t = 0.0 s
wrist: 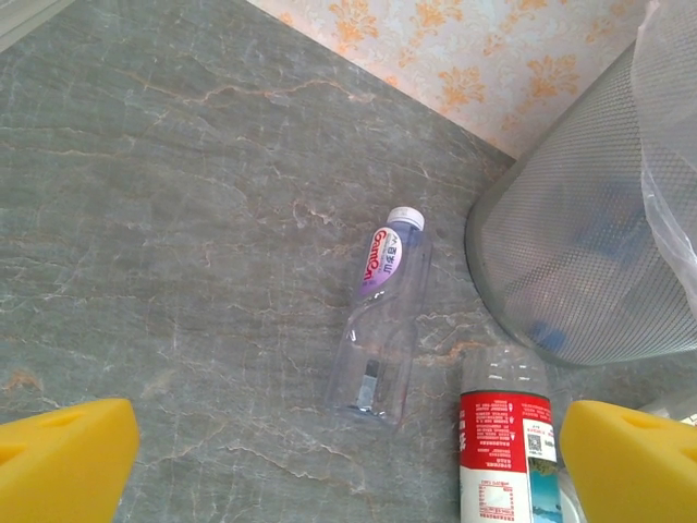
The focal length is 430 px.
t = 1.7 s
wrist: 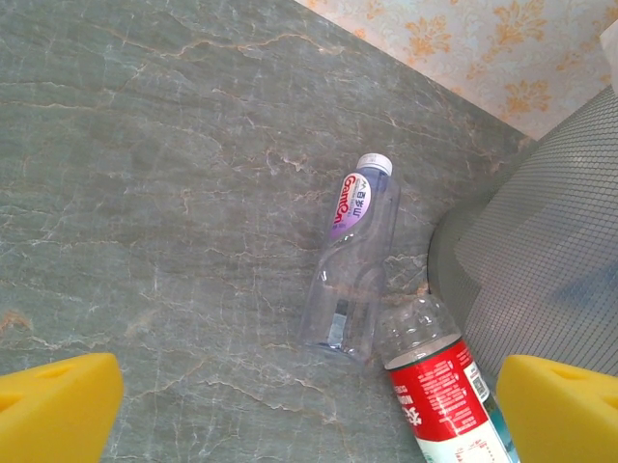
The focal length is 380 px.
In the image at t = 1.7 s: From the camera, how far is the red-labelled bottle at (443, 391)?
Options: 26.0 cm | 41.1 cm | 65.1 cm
26.0 cm
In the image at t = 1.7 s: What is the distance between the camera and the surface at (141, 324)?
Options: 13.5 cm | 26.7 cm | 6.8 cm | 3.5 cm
26.7 cm
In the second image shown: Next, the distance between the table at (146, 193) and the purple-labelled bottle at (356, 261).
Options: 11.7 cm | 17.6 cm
17.6 cm
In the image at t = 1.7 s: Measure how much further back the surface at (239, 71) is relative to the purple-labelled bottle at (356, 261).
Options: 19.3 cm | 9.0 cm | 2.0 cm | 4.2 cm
9.0 cm
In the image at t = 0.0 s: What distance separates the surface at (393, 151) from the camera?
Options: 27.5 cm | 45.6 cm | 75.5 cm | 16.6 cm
45.6 cm
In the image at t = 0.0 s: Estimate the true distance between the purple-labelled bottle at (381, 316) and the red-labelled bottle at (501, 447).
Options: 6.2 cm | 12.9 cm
12.9 cm
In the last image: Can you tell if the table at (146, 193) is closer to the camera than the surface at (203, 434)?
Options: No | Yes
No
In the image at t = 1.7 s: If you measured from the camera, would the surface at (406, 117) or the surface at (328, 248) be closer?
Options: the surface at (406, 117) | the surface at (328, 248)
the surface at (328, 248)
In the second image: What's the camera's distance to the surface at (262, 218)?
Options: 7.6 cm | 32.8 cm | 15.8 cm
32.8 cm
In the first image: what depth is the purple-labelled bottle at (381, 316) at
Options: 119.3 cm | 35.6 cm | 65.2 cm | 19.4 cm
35.6 cm
